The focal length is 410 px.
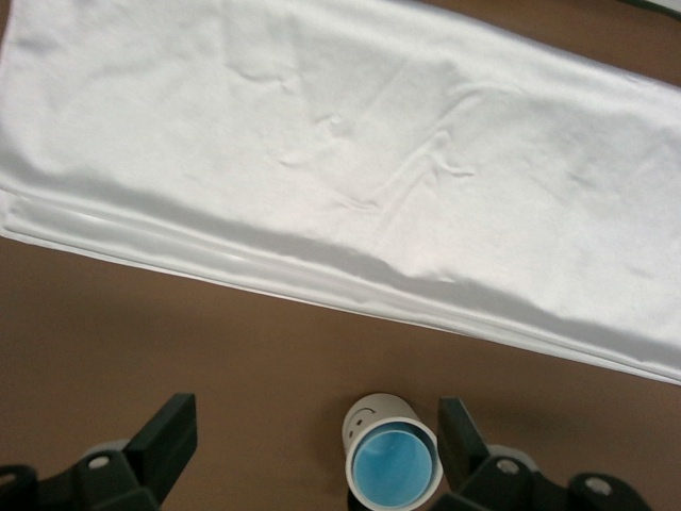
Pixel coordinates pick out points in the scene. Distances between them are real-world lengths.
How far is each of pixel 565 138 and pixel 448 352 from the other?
0.951ft

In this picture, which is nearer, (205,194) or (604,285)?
(205,194)

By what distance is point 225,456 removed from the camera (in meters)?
0.459

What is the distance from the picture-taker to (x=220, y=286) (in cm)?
45.6

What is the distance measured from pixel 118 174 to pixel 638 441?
684mm

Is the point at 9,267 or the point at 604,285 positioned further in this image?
the point at 604,285

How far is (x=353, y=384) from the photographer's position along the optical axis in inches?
18.55

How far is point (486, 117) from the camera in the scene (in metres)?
0.479

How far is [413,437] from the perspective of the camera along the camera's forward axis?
0.387 meters

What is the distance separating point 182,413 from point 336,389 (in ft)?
1.145

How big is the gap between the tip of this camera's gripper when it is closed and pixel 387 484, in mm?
280

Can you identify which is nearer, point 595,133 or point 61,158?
point 61,158

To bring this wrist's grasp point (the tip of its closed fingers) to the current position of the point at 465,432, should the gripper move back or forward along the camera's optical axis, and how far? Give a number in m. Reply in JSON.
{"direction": "back", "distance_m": 0.041}

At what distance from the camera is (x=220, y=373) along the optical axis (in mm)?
458

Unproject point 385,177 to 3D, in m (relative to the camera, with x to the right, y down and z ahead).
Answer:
(0.048, -0.094, 0.468)

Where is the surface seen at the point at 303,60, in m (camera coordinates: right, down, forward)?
(-0.045, -0.224, 0.460)

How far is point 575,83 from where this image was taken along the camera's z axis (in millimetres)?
486

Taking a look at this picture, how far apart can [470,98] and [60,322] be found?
1.712ft

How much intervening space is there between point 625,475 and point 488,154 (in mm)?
425

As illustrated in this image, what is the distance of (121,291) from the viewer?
1.466 ft

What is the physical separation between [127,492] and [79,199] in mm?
433

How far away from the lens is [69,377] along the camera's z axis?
0.443 meters

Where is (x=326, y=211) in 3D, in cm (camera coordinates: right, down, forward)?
(-2.0, -5.4, 46.2)

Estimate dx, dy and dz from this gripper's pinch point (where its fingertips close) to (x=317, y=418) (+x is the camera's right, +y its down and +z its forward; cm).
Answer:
(-1.9, 11.8, 30.4)

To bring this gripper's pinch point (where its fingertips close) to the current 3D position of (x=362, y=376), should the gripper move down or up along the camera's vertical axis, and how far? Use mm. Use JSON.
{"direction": "down", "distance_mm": 71}
